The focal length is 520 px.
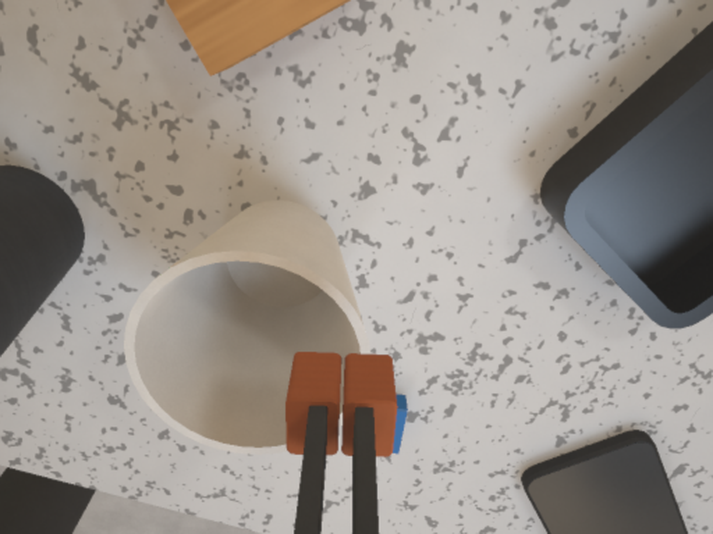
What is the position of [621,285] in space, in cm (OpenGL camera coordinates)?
(10.2, -0.7, -20.1)

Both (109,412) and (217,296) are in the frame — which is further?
(109,412)

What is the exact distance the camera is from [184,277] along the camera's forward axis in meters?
0.18

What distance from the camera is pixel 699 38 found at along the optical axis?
18.6cm

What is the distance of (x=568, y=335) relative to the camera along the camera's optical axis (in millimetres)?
244

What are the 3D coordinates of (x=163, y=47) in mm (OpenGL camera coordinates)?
(-70, 80, -190)

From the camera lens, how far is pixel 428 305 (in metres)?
0.24

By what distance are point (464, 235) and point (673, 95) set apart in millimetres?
88

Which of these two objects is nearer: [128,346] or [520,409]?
[128,346]

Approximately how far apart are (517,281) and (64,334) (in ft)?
0.68

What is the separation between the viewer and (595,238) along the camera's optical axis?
19.3 cm

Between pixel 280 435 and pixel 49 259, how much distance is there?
0.10m

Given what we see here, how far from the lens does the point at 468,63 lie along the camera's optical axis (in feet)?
0.63

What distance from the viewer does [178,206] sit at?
0.709ft

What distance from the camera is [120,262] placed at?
0.744ft

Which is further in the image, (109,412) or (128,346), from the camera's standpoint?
(109,412)

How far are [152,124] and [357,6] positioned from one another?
0.291 feet

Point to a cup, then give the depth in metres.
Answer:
(243, 326), 0.215 metres
